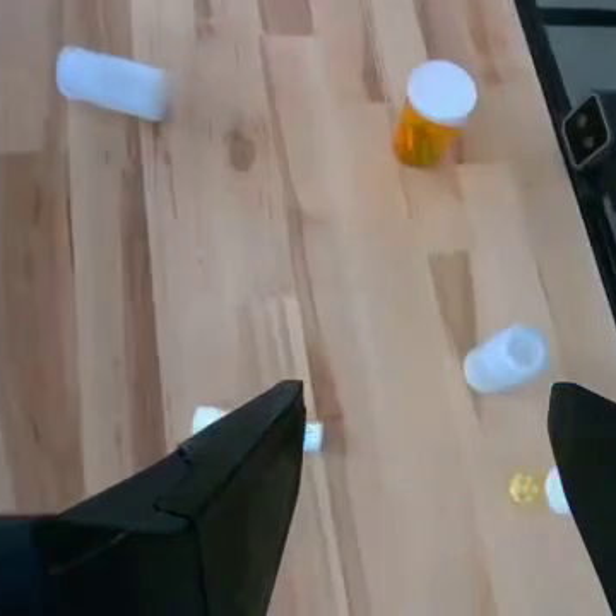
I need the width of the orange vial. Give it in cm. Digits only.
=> 4.1
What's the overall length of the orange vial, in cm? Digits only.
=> 7.3
